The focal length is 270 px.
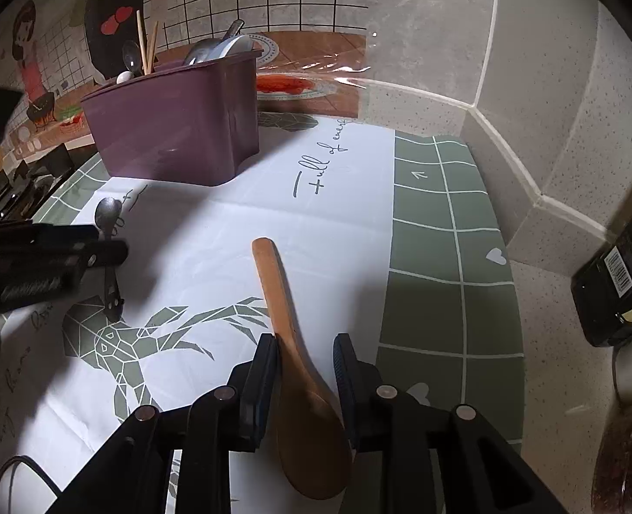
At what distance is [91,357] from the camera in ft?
0.364

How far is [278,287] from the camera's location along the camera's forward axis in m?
0.145

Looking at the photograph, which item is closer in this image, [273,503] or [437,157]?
[273,503]

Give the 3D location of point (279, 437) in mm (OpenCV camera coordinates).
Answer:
(-15, 78, 96)

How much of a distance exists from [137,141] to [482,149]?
1.094ft

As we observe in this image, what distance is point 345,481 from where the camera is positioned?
83 mm

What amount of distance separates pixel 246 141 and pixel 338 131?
112 millimetres

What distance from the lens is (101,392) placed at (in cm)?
9.9

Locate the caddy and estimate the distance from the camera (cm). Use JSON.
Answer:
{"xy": [176, 127], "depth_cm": 17.1}

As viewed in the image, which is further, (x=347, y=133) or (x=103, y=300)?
(x=347, y=133)

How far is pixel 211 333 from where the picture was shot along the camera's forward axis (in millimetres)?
130

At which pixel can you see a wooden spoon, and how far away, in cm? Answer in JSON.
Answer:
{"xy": [280, 292], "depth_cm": 14.3}

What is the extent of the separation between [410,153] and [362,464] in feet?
0.891

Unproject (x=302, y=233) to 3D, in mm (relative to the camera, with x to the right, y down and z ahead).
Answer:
(-9, -16, 177)

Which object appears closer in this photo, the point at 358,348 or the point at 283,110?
the point at 358,348

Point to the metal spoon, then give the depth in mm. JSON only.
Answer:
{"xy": [106, 214], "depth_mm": 189}

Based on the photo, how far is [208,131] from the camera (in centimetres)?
17.3

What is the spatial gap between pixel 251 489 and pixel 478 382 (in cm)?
12.0

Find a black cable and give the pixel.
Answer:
[44, 476]

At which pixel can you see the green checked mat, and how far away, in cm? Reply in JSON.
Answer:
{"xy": [436, 248], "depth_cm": 16.8}

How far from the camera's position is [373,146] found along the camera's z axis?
260mm

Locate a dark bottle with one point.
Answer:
[618, 283]

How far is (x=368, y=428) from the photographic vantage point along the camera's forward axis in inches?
2.56
